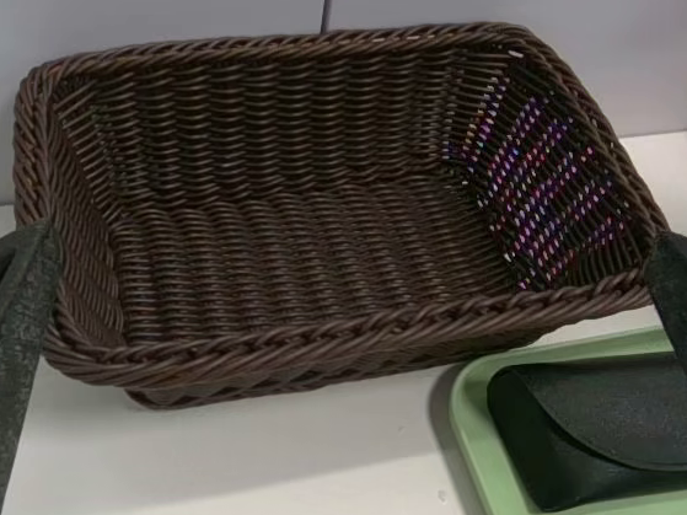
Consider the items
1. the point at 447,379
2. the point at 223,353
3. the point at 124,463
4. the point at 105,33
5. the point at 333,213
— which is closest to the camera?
the point at 223,353

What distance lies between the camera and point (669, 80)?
55.9cm

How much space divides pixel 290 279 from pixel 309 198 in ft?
0.217

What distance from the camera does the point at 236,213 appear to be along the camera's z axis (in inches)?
18.90

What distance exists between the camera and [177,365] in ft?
1.019

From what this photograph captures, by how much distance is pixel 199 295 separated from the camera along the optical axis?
0.437 m

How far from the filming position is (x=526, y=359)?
0.440 m

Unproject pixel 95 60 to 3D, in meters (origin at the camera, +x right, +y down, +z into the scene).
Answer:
(-0.130, -0.102, 0.407)

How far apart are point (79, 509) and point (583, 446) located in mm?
241

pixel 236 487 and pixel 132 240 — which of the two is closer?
pixel 236 487

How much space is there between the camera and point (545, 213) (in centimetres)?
45.5

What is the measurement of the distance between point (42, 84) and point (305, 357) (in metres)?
0.204

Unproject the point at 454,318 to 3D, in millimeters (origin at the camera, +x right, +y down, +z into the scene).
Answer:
(47, 27, 344)

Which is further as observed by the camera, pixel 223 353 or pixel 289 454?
pixel 289 454

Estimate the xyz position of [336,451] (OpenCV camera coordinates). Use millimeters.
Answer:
(-4, 98, 400)

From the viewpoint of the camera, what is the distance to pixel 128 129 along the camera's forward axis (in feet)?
1.434

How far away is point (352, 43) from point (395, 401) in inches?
7.77

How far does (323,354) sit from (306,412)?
9.7 centimetres

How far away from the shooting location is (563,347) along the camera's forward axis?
0.451 metres

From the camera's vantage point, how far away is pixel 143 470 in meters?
0.381

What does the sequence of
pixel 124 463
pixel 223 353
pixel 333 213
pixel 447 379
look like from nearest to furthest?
pixel 223 353 < pixel 124 463 < pixel 447 379 < pixel 333 213

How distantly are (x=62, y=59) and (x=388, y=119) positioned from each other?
0.632ft

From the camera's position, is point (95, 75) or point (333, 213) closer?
point (95, 75)
